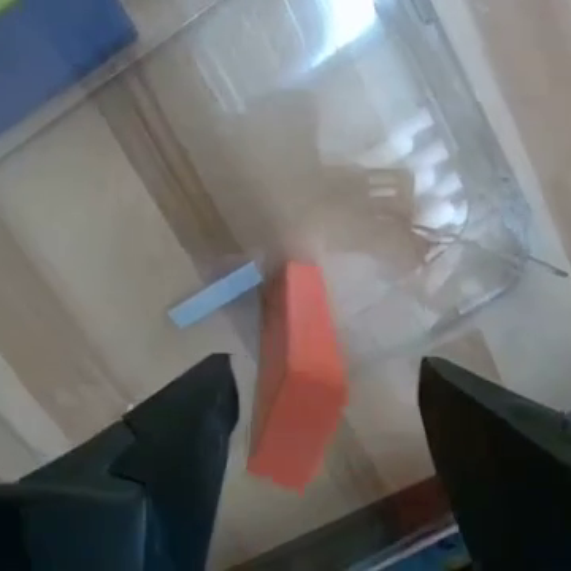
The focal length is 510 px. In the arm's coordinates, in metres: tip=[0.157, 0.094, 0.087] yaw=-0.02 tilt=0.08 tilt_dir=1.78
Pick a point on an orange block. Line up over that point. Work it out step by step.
Orange block: at (294, 373)
Going straight down, the gripper lands at: (320, 304)
Offset right in the image: about -0.008 m
Offset up in the image: about -0.004 m
Image right, in the arm's axes = (cos(yaw), sin(yaw)) = (cos(-0.02), sin(-0.02)) = (1.000, -0.020)
Image up, in the arm's axes = (-sin(yaw), cos(yaw)) = (0.020, 1.000)
Move = offset right * image right + offset up * image up = -0.008 * (1.000, -0.020) + (-0.004) * (0.020, 1.000) = (-0.008, -0.004) m
New position = tip + move = (0.157, 0.094) + (-0.008, -0.004) = (0.149, 0.090) m
Distance to move = sqrt((-0.008)^2 + (-0.004)^2) = 0.009 m
Lined up to begin with (within 0.02 m)? 0.009 < 0.02, so yes
